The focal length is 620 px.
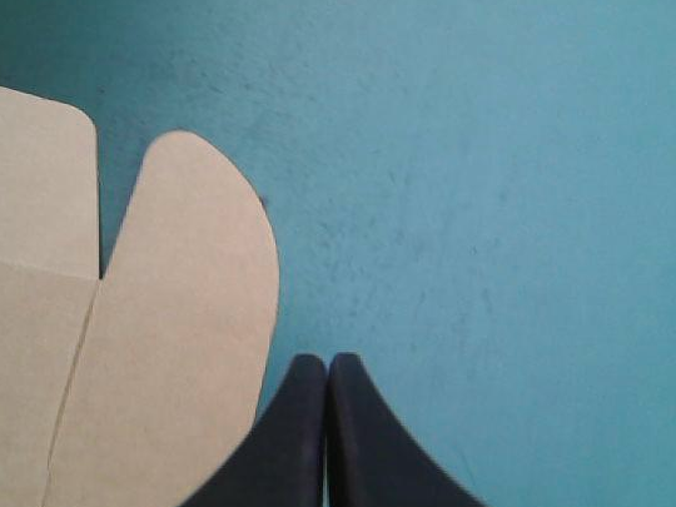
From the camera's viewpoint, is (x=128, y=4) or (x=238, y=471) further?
(x=128, y=4)

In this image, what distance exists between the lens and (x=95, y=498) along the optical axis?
1.082 ft

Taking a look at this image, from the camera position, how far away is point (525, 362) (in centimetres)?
37.7

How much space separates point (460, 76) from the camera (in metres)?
0.402

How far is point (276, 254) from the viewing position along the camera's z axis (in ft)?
1.197

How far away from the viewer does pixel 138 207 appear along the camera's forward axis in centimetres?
35.7

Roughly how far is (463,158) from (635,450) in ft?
0.659

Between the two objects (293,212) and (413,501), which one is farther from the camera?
(293,212)

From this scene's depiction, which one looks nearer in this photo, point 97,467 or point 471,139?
point 97,467

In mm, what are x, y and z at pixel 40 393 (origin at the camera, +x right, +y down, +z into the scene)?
(-161, 76, 333)

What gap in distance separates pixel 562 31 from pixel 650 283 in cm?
17.4

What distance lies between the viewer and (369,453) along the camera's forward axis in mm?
84

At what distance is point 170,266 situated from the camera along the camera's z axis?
35.5 cm

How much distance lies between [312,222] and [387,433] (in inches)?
11.25

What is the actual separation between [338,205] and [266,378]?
11.1 centimetres

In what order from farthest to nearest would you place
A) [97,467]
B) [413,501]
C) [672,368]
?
1. [672,368]
2. [97,467]
3. [413,501]

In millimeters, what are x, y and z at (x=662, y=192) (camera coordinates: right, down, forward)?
(209, -40, 410)

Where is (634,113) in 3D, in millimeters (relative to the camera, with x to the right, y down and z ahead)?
(195, -93, 417)

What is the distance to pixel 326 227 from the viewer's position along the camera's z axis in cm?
37.2

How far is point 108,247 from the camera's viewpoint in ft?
1.152

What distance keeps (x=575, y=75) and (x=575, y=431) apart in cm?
22.6

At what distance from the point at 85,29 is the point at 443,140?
0.754 feet

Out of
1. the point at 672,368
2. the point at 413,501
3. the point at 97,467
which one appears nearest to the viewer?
the point at 413,501
